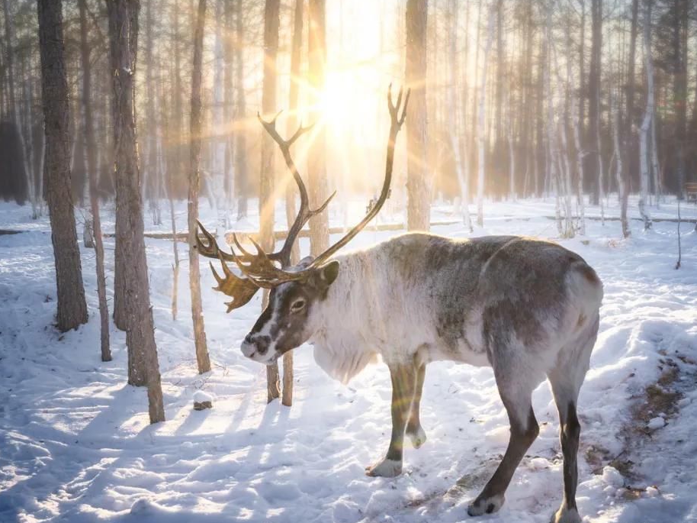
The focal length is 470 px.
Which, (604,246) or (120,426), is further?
(604,246)

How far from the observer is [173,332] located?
26.5 ft

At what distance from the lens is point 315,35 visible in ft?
18.2

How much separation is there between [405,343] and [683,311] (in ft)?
14.7

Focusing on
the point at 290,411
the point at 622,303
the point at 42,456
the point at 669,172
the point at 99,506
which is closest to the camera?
the point at 99,506

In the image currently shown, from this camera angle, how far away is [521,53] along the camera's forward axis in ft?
92.8

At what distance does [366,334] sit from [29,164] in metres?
29.0

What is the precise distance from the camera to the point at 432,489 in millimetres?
3379

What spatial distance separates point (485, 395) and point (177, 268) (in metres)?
6.25

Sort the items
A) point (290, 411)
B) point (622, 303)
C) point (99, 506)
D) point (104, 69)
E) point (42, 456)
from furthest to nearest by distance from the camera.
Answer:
point (104, 69) > point (622, 303) > point (290, 411) > point (42, 456) > point (99, 506)

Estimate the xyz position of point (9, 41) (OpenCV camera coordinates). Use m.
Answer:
(-15.87, -10.32, 22.75)

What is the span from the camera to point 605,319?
5.83 m

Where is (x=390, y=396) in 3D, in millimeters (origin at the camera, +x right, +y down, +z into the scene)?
(473, 1486, 5212)

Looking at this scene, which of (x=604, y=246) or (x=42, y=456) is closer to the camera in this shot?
(x=42, y=456)

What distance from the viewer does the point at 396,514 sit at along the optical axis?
313cm

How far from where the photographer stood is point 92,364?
6781 mm

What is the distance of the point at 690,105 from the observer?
1177 inches

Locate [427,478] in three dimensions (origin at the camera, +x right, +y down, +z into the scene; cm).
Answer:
(59, 161, 353)

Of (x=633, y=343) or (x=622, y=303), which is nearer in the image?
(x=633, y=343)

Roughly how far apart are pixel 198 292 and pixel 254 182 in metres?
32.6

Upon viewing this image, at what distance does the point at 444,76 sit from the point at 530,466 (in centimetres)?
2076

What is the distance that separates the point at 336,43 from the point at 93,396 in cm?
1814

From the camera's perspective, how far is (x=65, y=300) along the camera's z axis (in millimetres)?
7524
